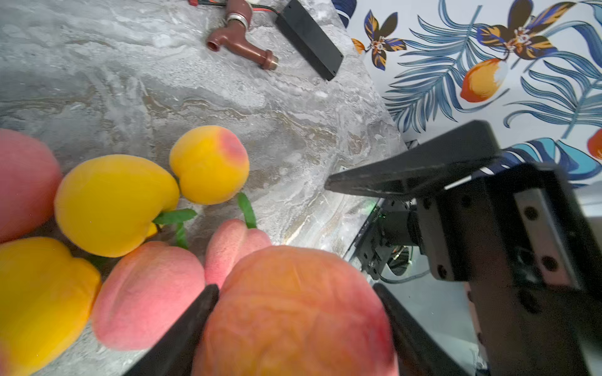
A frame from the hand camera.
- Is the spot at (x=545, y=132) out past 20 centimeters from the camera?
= yes
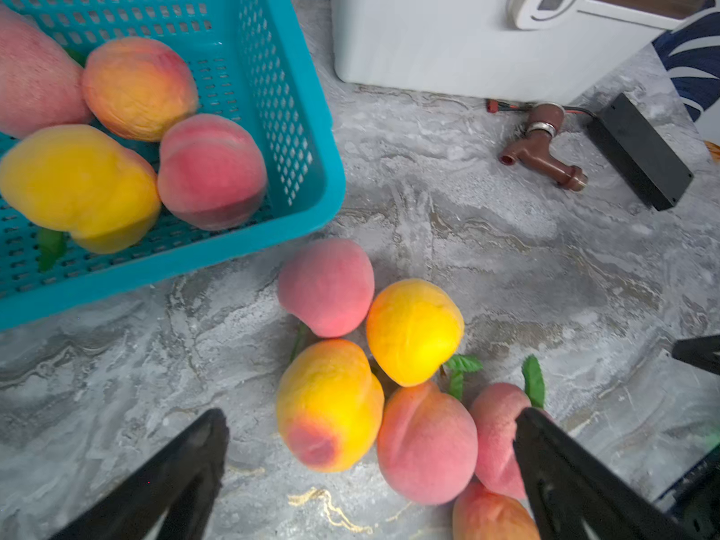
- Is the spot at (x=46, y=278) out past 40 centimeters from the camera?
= no
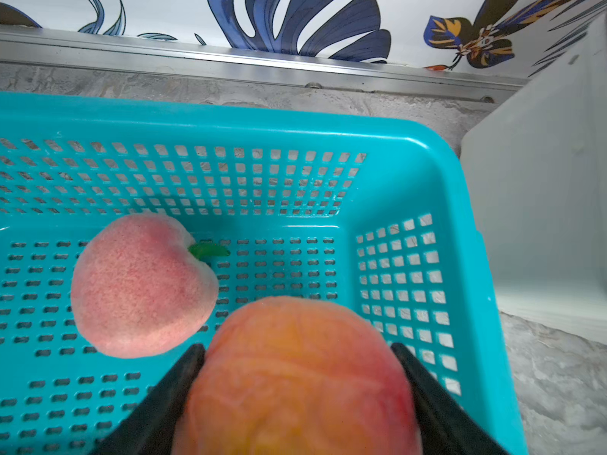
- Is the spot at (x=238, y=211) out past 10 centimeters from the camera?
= yes
